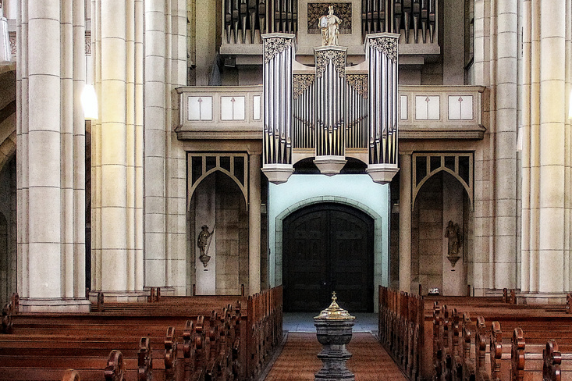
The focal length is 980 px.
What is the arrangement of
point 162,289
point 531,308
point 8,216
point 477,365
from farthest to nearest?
point 8,216, point 162,289, point 531,308, point 477,365

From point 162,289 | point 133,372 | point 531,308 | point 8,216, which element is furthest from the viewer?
point 8,216

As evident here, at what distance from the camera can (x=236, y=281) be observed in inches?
946

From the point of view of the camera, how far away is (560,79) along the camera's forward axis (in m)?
15.7

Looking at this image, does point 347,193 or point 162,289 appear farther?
point 347,193

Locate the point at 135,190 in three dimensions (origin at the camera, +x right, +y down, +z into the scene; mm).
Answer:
(-2474, 7, 16180)

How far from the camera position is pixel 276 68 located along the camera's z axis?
20251 mm

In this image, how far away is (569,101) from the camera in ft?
51.1

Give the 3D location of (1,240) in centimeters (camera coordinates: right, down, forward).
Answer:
(-690, 123, 2399)

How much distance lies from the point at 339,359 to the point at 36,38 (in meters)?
5.09

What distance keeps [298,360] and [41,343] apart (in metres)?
8.77

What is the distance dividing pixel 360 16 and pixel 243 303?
1184cm

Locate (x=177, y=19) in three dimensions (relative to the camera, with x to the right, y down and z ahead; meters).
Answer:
(-2.39, -3.78, 21.74)

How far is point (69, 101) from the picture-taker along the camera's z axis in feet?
39.9

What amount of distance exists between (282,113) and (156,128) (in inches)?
104

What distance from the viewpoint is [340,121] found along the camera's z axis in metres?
20.2

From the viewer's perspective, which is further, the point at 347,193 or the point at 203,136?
the point at 347,193

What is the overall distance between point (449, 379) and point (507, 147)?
10.7 m

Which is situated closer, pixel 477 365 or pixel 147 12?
pixel 477 365

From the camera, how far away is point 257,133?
20.9 meters

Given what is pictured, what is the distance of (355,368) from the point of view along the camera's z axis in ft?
48.3

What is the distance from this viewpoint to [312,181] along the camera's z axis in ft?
83.8

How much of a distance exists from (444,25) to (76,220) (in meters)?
13.5
